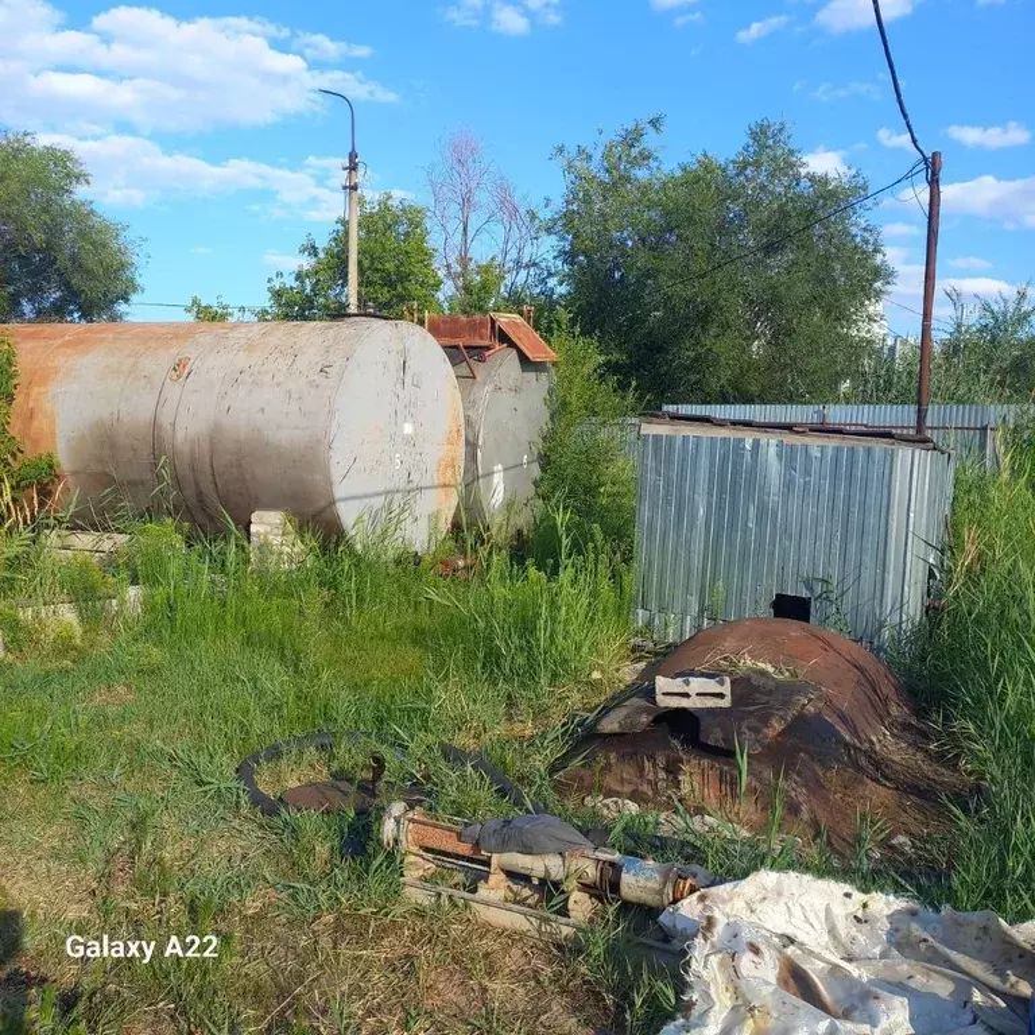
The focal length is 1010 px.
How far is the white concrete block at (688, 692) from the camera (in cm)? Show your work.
Edges: (654, 692), (731, 692)
Actual size ≈ 36.6 cm
Size in the image = 731 - 654 = 77 px
Depth = focal length · actual size / size in the image = 1010 · 36.6 / 77 = 480.1 cm
